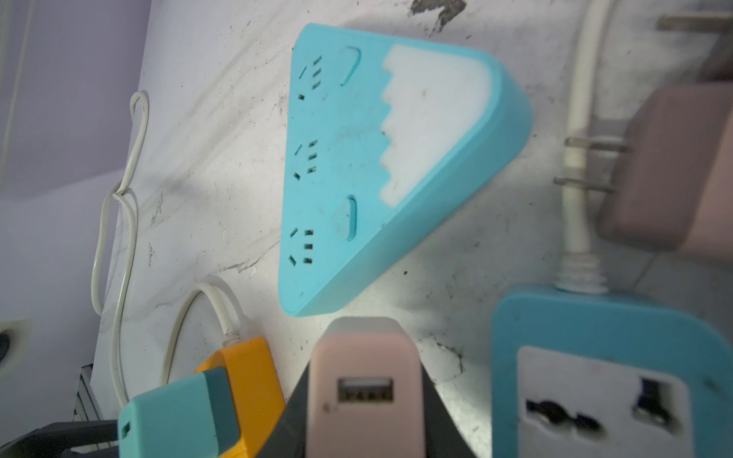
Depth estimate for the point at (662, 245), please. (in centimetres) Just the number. 7
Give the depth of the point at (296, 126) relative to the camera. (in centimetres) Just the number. 14
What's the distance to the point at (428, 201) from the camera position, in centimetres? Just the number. 9
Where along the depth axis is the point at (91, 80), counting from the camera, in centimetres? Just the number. 42
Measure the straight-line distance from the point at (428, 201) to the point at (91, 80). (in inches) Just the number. 24
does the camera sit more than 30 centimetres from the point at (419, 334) No.
